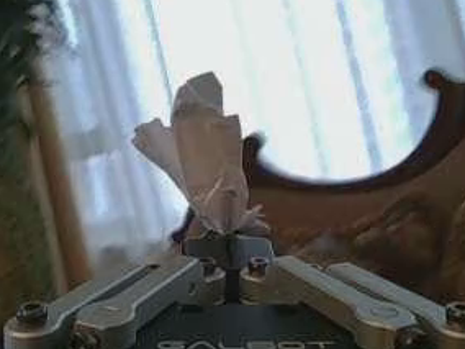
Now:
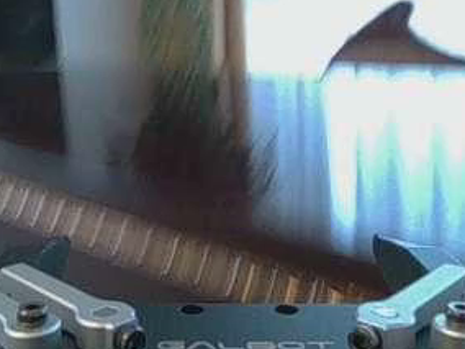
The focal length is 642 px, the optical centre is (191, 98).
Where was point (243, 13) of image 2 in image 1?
[69, 173]
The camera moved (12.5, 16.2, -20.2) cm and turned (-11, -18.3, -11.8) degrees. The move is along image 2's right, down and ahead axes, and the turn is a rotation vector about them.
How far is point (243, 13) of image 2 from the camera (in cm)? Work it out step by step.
Match in image 1: (69, 173)
Lens distortion: small
Corrected for the turn = (69, 173) rotated by (11, 18.3, 11.8) degrees = (275, 44)
Disparity in x = 275 − 243 = 32 px
Pixels from centre = 275 − 191 = 84 px
Depth = (focal length × move right − pixels from centre × move ahead) / disparity = (642 × 12.5 − 84 × (-20.2)) / 32 = (8025 − (-1696.8)) / 32 = 9721.8 / 32 = 303.8 cm
